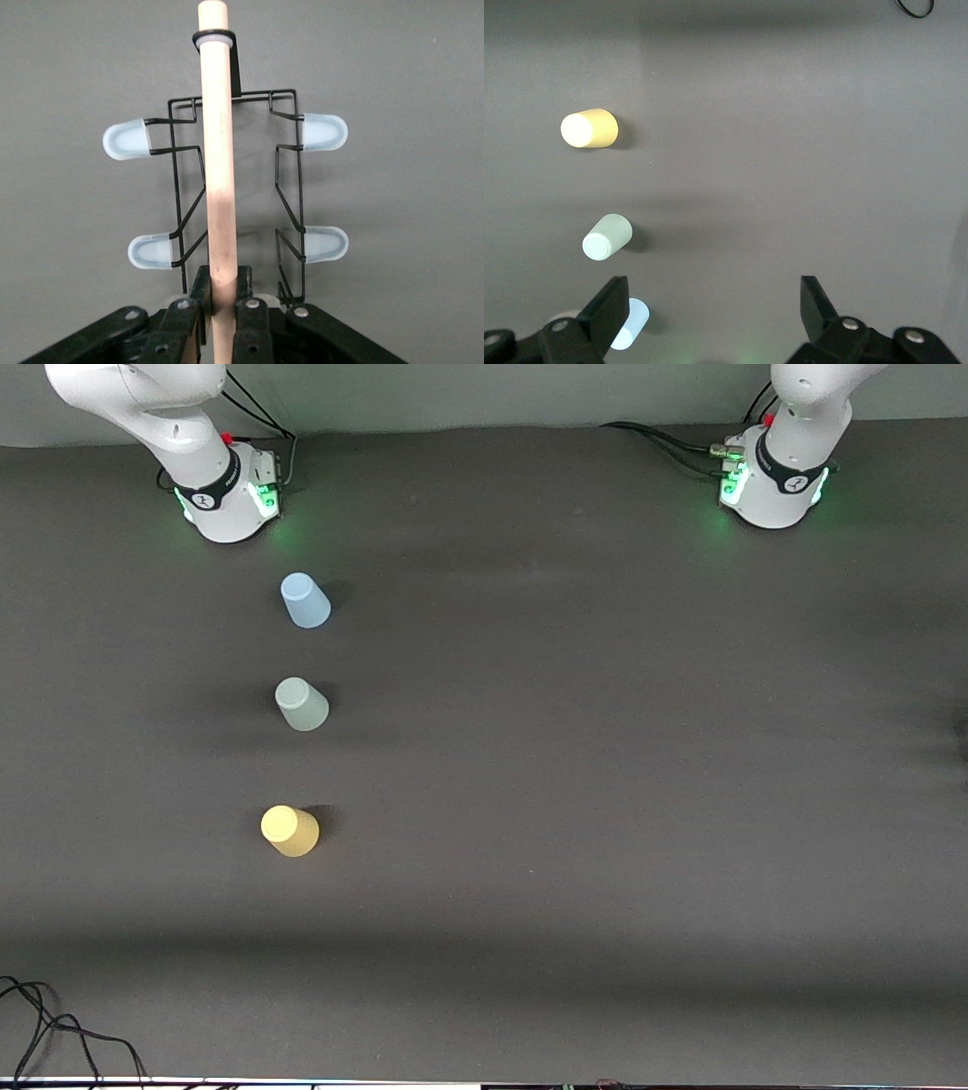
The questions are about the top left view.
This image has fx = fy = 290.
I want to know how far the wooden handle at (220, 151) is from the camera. 13.5 cm.
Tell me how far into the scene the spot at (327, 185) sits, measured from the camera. 32.3 cm.
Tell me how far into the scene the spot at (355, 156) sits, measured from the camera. 32.0 cm.
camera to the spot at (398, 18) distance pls 30.6 cm.
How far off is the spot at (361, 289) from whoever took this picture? 33.5 cm.
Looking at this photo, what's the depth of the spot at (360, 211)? 32.6 cm.
